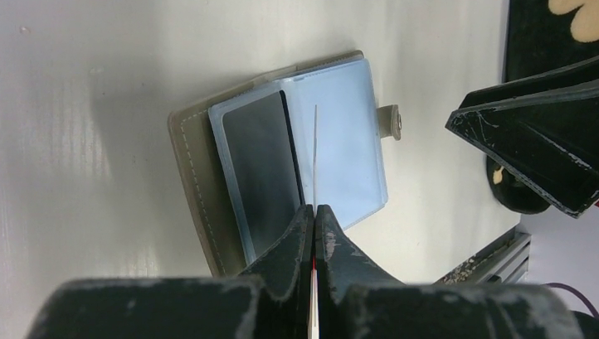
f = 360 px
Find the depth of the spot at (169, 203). 15.3 cm
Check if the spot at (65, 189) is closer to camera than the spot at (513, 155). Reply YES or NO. YES
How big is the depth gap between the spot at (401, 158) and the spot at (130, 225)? 13.9 cm
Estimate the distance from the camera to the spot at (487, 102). 20.3 cm
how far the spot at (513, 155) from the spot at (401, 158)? 10.1 cm
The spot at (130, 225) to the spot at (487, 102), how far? 19.5 cm
